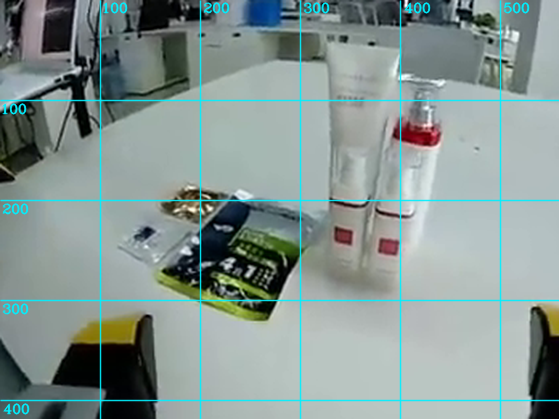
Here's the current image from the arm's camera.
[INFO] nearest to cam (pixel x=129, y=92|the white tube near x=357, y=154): The white tube near x=357, y=154.
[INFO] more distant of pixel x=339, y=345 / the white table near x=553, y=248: The white table near x=553, y=248.
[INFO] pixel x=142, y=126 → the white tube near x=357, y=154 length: 54.6cm.
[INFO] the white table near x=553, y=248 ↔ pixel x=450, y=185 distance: 16.6cm.
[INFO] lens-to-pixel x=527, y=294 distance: 24.1cm.
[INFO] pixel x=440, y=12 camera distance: 313.3cm.
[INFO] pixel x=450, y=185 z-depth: 40.7cm.
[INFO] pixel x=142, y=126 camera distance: 64.0cm.
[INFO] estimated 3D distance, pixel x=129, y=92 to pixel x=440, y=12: 378.3cm.
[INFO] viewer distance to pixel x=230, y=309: 26.8cm.
